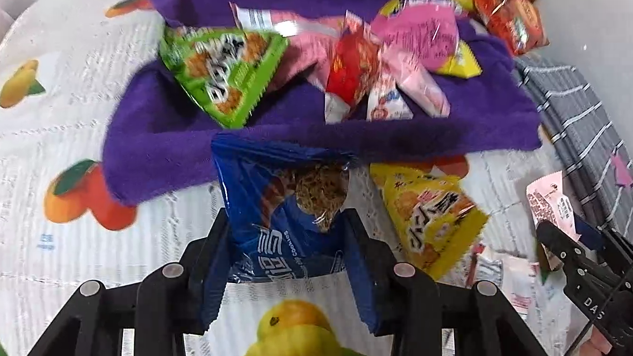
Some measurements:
If I drag the red packet at pixel (352, 65) straight away from the green packet at pixel (222, 70), which way does it move in the image, left or right? -> right
If the picture were mirrored vertically, on which side of the yellow packet at pixel (427, 219) would the blue snack packet at pixel (287, 219) show up, right or left? -> left
Dragging a cursor across the photo from the right edge to the left edge, which would it pass first, the red packet at pixel (352, 65) or the green packet at pixel (222, 70)? -> the red packet
Splitting the image down the middle, would the left piece hold less or more of the purple towel at pixel (175, 154) than the right piece? -> more
